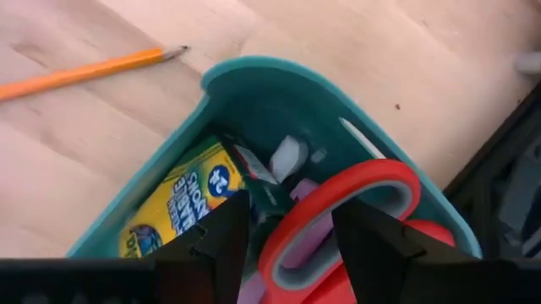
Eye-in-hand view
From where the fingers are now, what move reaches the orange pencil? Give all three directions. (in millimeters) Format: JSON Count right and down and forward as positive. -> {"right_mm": -135, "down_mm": -41, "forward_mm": 72}
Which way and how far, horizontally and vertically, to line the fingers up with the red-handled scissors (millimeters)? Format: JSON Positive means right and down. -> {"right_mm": 8, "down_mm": 31}
